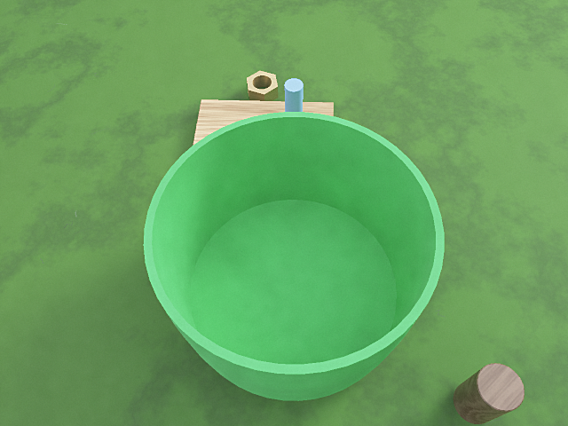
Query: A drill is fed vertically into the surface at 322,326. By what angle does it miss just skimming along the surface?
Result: 90°
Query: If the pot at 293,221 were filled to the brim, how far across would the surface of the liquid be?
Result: 5.9 inches
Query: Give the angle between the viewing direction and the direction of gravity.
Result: 32°
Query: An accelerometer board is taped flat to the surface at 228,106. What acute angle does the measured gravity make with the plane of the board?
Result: 90°
